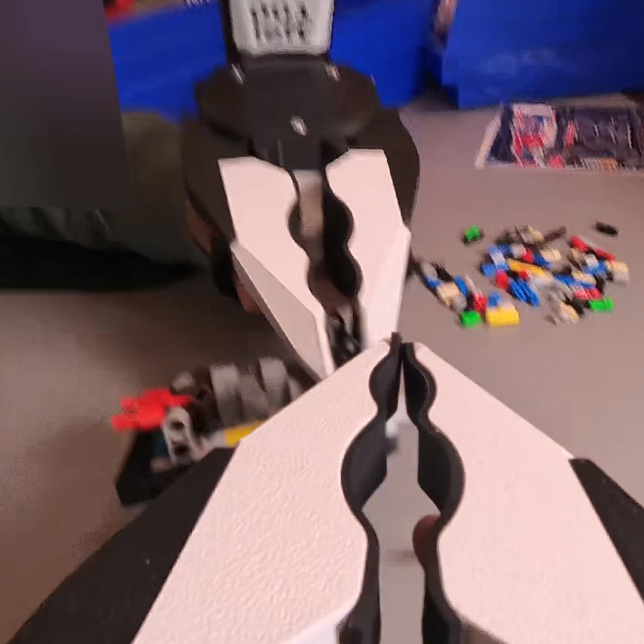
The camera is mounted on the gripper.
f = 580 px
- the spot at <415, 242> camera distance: 40 cm
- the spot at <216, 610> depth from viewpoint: 7 cm
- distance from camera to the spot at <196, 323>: 36 cm
